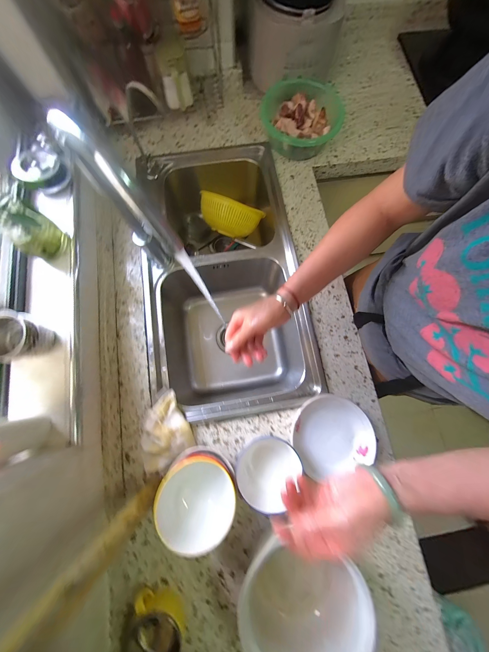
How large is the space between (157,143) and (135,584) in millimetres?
1076

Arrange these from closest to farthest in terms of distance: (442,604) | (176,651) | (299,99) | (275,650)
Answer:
(275,650) → (176,651) → (442,604) → (299,99)

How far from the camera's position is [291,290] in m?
0.33

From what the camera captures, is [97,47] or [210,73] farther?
[210,73]

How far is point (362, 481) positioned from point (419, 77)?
1.20m

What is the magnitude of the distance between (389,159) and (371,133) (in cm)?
10.1

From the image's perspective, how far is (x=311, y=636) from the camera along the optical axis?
36.7cm

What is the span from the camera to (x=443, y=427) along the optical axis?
66.5 cm

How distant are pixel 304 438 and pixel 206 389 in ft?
1.05

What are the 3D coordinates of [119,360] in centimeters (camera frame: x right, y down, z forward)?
(-29.4, 8.0, 49.3)

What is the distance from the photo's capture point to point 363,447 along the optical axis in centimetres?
44.6

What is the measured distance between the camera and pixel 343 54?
2.365 ft

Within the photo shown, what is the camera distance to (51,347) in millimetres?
391

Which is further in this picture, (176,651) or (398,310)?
(176,651)

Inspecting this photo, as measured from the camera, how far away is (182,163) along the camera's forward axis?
617 mm

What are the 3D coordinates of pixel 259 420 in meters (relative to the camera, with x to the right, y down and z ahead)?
(0.034, 0.215, 0.475)

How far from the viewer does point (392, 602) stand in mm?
405

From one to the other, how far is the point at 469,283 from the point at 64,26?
0.87m

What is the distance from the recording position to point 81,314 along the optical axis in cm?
44.0

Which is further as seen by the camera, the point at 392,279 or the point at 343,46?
the point at 343,46

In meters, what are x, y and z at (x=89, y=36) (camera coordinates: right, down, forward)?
(-0.337, -0.629, 0.457)

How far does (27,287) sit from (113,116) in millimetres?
542

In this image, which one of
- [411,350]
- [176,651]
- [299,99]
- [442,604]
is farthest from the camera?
[299,99]
